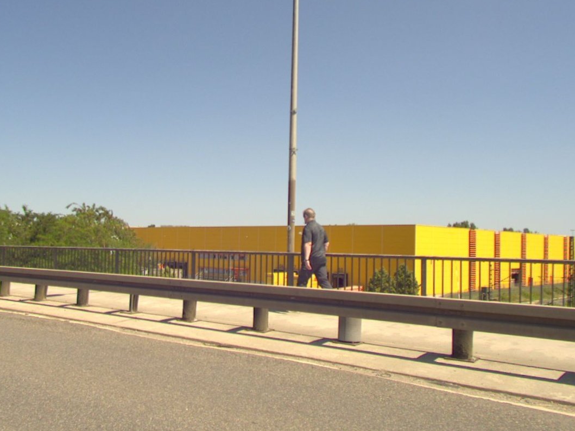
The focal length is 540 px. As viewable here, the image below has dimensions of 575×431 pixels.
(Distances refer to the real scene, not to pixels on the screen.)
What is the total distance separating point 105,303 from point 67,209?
41063mm

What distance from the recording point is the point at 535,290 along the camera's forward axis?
8319 millimetres

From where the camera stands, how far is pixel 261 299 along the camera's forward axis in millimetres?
7162

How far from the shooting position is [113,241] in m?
44.2

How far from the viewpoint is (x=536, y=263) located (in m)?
8.39

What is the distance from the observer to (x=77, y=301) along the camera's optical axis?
401 inches

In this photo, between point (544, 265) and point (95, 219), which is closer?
point (544, 265)

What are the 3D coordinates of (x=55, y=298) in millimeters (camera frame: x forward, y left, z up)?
(10724, 4830, -1695)

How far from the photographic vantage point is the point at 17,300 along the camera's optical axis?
1021 centimetres

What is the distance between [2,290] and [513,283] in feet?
35.0

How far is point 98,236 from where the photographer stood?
2036 inches

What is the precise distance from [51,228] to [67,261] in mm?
8246

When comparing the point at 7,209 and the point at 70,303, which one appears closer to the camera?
the point at 70,303

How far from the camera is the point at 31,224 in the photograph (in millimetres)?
44231

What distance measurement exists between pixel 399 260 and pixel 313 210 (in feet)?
5.29

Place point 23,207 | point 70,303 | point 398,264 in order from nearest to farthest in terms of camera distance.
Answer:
1. point 398,264
2. point 70,303
3. point 23,207

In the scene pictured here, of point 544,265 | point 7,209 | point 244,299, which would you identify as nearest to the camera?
point 244,299

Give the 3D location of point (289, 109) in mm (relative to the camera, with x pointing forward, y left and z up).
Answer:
(10829, -4, 2024)

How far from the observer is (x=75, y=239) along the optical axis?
40733mm

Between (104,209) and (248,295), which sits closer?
(248,295)

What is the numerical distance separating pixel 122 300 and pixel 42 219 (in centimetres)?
3700

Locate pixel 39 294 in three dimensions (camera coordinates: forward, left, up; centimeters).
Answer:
(1144, 553, -172)

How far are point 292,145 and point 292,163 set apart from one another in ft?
1.15
